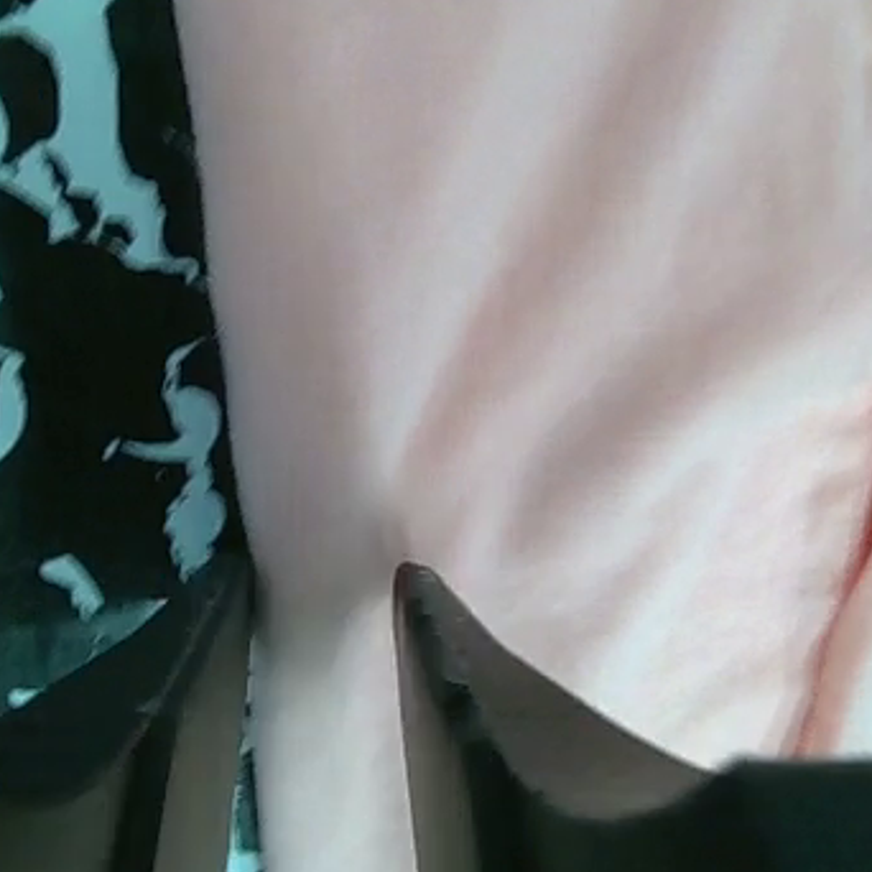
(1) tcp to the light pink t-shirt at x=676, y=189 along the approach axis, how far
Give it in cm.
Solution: The light pink t-shirt at x=676, y=189 is 4 cm ahead.
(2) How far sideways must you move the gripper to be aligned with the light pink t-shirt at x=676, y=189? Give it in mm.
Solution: Estimate: 52 mm to the right.
